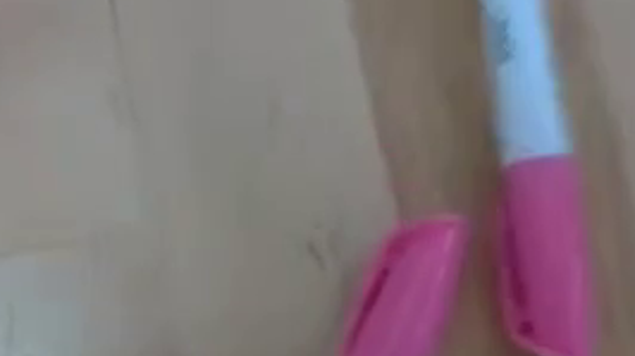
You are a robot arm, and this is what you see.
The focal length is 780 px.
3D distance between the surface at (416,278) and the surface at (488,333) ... 1.9 centimeters
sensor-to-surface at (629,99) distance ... 15.7 centimeters
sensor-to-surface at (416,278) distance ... 13.7 centimeters
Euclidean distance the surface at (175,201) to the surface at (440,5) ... 6.4 centimeters
